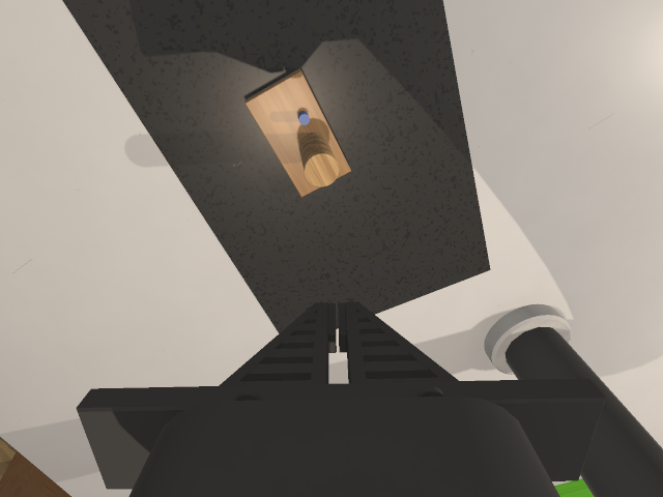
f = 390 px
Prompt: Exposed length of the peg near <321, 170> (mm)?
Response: 47

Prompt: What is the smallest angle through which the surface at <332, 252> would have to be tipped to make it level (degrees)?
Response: 0

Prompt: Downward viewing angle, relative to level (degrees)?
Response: 57

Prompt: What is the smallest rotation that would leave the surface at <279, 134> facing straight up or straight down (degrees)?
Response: 0

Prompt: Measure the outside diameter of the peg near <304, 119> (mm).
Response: 7

